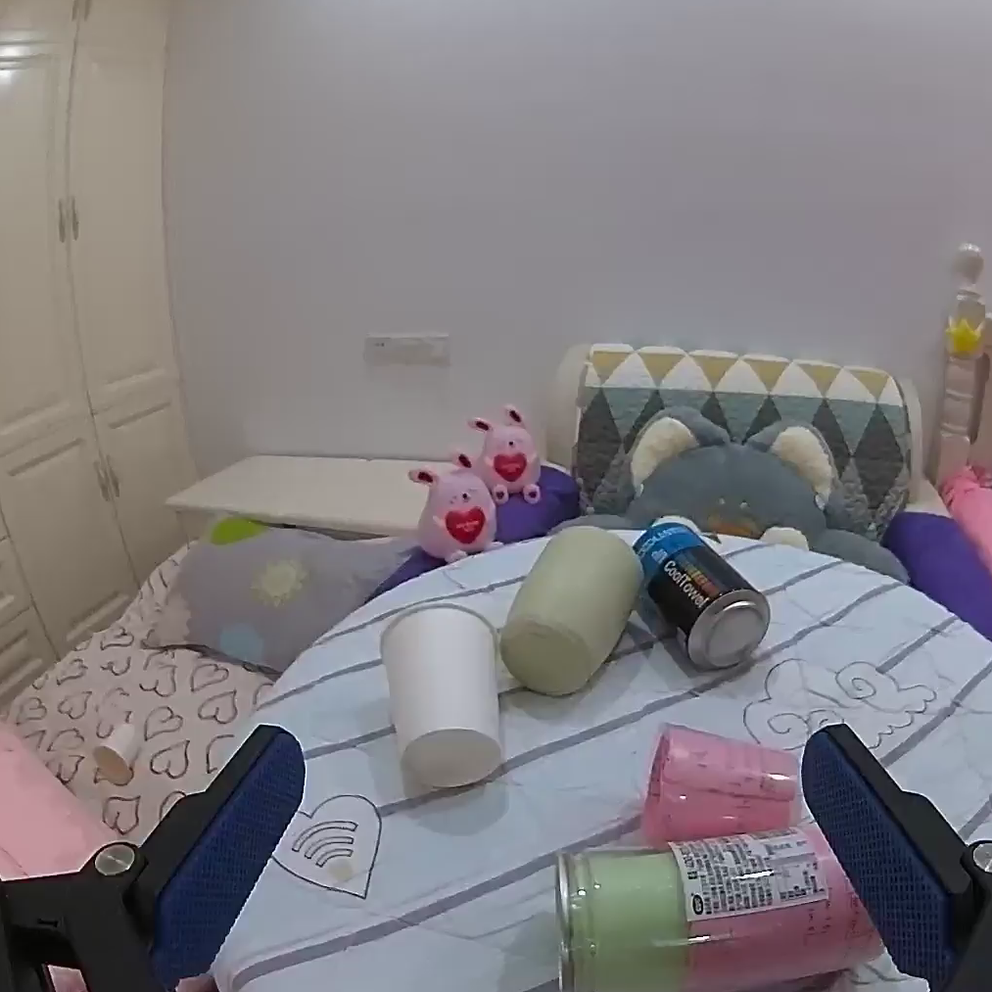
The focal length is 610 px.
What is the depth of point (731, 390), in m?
1.096
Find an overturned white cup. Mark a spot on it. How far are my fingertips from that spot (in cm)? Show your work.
Where the fingertips would meet: pixel (547, 711), depth ~ 13.1 cm
Overturned white cup: pixel (446, 696), depth ~ 30.2 cm
Forward = object depth - fingertip depth = 30.2 - 13.1 = 17.1 cm
Right of the fingertips ~ -5.2 cm
Down from the fingertips ~ 3.8 cm
Distance = sqrt(forward**2 + right**2 + down**2) = sqrt(17.1**2 + (-5.2)**2 + 3.8**2) = 18.3 cm
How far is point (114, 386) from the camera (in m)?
1.465
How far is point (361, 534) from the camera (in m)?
1.251
